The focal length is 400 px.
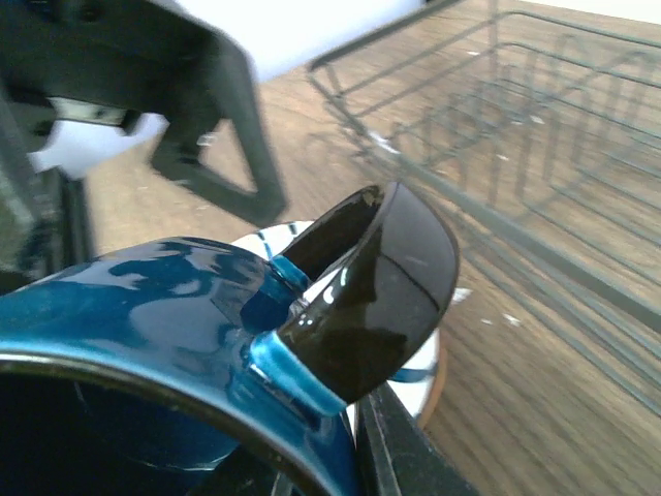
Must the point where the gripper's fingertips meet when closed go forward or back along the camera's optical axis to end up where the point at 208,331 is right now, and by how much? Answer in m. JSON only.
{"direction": "back", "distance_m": 0.039}

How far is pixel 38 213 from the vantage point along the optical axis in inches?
3.08

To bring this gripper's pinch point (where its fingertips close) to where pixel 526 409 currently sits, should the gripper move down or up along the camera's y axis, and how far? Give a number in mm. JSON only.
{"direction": "down", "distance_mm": 61}

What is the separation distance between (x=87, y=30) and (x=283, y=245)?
0.203 meters

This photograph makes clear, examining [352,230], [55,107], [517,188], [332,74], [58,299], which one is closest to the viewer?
[58,299]

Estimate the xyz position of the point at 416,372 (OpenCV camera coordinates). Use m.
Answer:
(0.048, 0.068, 0.219)

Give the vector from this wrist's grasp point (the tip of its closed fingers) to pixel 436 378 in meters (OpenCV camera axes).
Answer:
(0.056, 0.036, 0.120)

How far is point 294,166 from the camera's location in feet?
1.518

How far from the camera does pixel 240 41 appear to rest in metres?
0.652

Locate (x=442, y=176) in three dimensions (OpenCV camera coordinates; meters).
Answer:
(0.111, -0.069, 0.390)

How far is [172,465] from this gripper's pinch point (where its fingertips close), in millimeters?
48

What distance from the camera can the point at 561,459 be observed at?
21.5 cm

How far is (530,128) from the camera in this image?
40.7 centimetres

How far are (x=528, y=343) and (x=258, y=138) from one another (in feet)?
0.711

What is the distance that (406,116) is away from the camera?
47.7 cm

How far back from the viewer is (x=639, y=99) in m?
0.395

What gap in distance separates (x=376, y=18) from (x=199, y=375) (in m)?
0.835

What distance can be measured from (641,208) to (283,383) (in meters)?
0.363

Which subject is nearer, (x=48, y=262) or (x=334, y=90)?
(x=48, y=262)

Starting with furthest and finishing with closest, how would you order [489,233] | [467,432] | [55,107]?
[489,233] > [467,432] > [55,107]

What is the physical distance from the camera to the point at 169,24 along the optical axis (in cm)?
14.5

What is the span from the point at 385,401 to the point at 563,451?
20.3 centimetres

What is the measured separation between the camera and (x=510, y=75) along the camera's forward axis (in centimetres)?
48.1

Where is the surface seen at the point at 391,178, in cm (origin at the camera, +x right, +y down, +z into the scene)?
(6.4, -7.0, 40.5)

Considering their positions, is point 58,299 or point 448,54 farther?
point 448,54

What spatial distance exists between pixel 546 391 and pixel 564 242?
0.402 ft

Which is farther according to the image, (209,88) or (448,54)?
(448,54)
